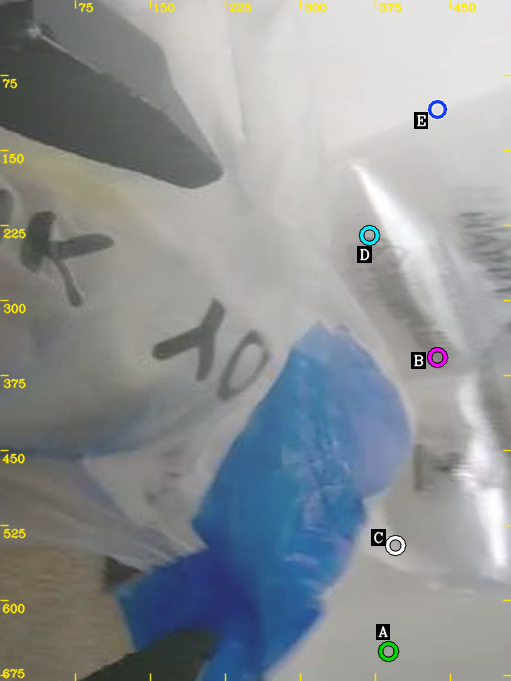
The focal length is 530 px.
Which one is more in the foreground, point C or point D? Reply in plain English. Of point C and point D, the camera is closer to point C.
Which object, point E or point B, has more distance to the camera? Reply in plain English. Depth comparison of point E and point B: the farther is point E.
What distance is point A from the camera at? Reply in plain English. From the viewpoint of this photo, point A is 17.1 inches away.
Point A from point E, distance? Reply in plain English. distance from point A to point E is roughly 18.4 inches
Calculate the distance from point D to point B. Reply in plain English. Going straight from point D to point B covers 4.0 inches.
